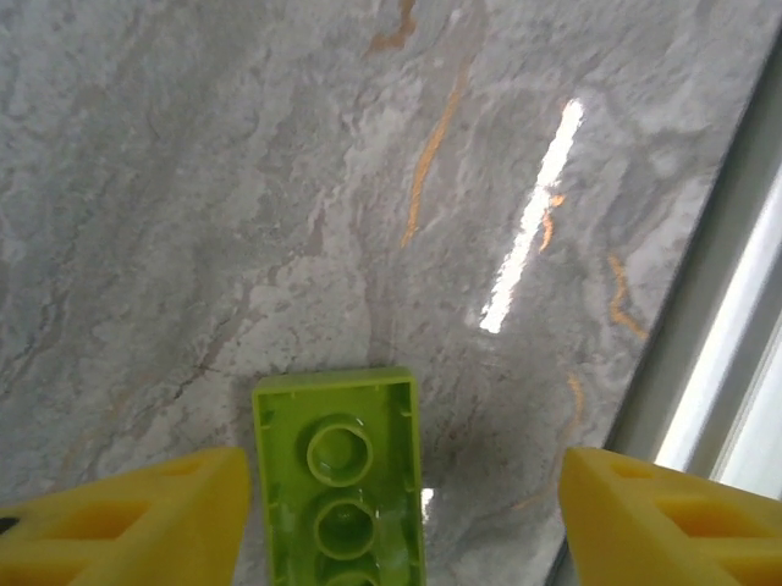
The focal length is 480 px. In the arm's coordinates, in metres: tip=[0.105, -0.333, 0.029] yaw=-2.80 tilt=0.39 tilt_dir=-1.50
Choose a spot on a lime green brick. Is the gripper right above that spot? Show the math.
Lime green brick: pixel (343, 477)
Where the gripper would land: (400, 460)
Error right in the image ≈ -0.011 m
Error up in the image ≈ -0.002 m
Image right, in the arm's axes = (cos(yaw), sin(yaw)) = (cos(-2.80), sin(-2.80)) = (-0.942, -0.335)
Image up, in the arm's axes = (-sin(yaw), cos(yaw)) = (0.335, -0.942)
Move = error right × image right + error up × image up = -0.011 × (-0.942, -0.335) + (-0.002) × (0.335, -0.942) = (0.010, 0.006) m
Goal = tip + move = (0.105, -0.333) + (0.010, 0.006) = (0.115, -0.327) m
Distance to move = √(0.010² + 0.006²) = 0.012 m
Lined up (within 0.02 m)? 0.012 < 0.02, so yes
